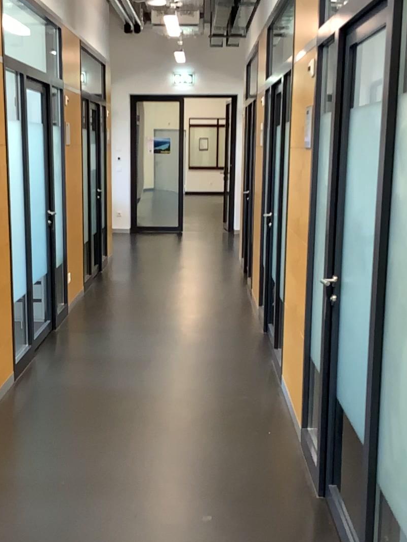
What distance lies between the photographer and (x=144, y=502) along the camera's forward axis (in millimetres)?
3567

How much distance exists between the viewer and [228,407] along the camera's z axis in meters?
4.86

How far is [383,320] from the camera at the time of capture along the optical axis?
2382 mm

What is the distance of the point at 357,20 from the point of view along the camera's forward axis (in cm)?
275

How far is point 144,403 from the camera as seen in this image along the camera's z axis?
16.1ft

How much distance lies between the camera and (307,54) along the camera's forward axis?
4135 millimetres

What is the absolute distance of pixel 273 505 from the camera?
3566mm

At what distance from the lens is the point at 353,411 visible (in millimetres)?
2863

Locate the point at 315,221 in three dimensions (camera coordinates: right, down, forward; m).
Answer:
(0.55, -0.24, 4.03)

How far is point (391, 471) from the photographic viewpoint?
227 cm
